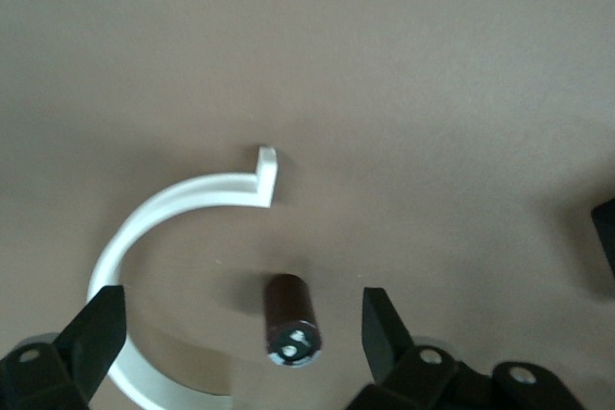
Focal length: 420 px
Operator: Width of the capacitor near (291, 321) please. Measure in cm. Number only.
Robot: 2.7
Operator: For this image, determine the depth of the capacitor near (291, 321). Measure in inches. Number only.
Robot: 8.5
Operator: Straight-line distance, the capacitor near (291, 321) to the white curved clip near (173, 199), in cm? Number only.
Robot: 8.7
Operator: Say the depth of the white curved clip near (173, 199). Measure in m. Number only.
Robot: 0.219
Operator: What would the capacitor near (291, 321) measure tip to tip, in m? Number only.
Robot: 0.051
